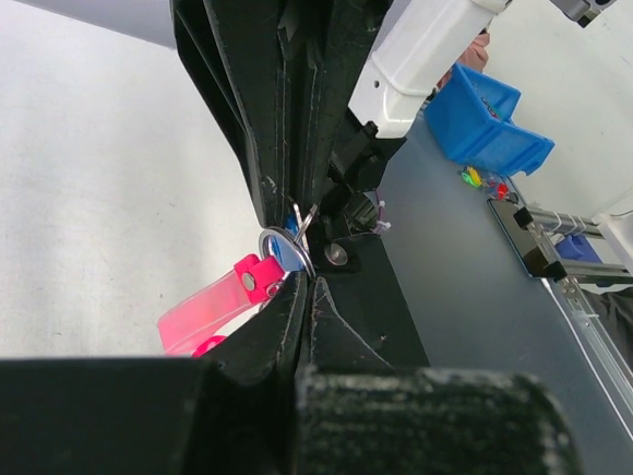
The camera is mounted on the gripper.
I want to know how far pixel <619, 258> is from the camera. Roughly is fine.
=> 85 centimetres
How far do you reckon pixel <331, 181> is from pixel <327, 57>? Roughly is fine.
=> 37 centimetres
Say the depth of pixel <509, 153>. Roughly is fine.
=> 80 centimetres
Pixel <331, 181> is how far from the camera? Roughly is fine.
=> 48 centimetres
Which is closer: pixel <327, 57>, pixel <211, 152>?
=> pixel <327, 57>
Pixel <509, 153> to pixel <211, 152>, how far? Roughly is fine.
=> 57 centimetres
